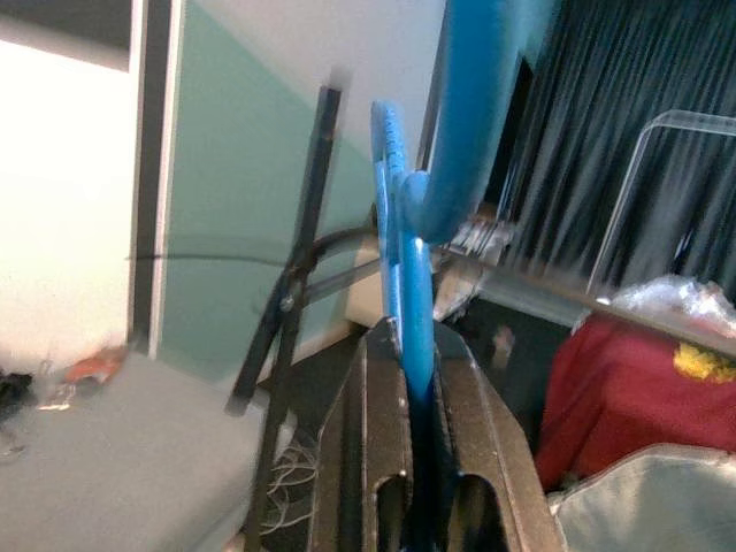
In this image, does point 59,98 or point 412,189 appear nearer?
point 412,189

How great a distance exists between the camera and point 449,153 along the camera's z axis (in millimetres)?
62

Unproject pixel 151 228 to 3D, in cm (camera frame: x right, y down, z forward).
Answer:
(-53.3, -9.9, 115.4)

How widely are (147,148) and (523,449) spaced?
1.177 metres

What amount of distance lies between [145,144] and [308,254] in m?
0.896

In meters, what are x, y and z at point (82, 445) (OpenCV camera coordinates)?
(-0.502, 0.317, 0.819)

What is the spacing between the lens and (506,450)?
0.069 metres

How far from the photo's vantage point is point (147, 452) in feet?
2.738

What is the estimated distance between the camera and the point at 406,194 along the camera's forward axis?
0.275 ft

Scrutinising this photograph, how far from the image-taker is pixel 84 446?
0.817 metres

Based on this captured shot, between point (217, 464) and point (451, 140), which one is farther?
point (217, 464)

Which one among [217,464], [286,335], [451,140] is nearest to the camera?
[451,140]

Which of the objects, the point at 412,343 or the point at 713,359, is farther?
the point at 713,359

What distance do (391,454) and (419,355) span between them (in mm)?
19

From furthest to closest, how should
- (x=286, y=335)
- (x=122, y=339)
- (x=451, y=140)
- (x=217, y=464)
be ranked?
(x=122, y=339) → (x=217, y=464) → (x=286, y=335) → (x=451, y=140)

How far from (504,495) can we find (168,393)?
106.1cm

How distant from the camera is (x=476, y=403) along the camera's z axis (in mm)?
74

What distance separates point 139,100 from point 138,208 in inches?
9.75

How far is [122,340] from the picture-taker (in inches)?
45.93

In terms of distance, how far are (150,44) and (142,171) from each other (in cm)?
27.9

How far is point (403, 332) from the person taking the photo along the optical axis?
0.082 meters

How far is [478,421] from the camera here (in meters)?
0.071

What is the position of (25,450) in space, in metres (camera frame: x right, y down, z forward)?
(-0.579, 0.313, 0.790)
